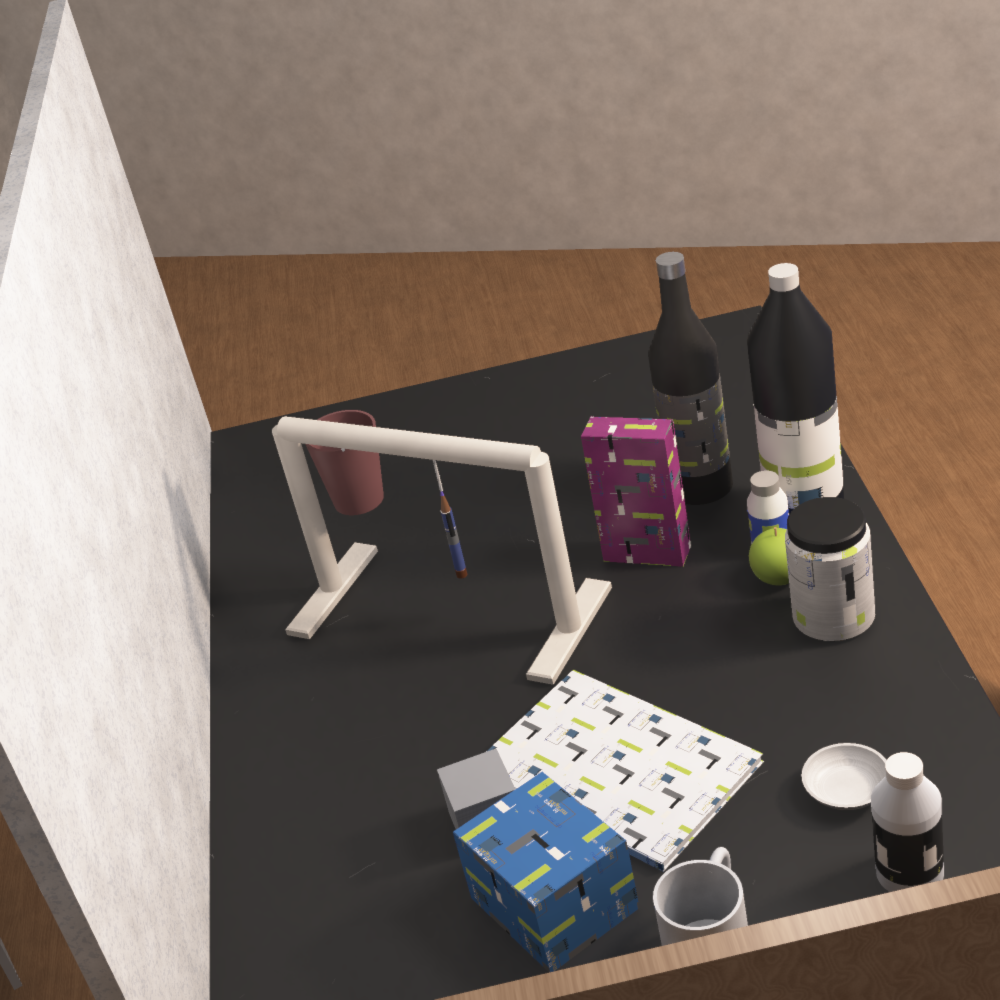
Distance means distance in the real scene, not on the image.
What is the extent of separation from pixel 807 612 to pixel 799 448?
191 millimetres

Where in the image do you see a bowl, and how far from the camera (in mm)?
(843, 775), 1553 mm

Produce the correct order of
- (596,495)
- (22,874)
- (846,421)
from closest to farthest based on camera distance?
(596,495)
(22,874)
(846,421)

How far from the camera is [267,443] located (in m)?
2.21

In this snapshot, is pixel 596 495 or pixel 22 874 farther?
pixel 22 874

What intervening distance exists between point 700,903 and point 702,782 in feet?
0.51

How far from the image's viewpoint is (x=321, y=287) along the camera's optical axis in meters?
4.46

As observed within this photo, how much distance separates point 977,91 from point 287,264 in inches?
73.61

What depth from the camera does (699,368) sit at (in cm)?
183.1

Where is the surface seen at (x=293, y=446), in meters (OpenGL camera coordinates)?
(-0.220, 0.057, -1.791)

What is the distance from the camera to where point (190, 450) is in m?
2.06

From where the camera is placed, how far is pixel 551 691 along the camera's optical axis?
170.6 cm

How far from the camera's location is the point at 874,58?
3.84m

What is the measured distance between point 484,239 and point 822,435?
2.76 m

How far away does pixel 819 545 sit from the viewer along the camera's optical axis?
1.64 metres

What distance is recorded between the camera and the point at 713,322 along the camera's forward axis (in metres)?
2.26

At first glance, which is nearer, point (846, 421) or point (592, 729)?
point (592, 729)

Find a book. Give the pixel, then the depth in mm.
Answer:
(628, 764), 1604 mm

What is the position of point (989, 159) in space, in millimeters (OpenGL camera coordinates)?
(1139, 792, -3905)
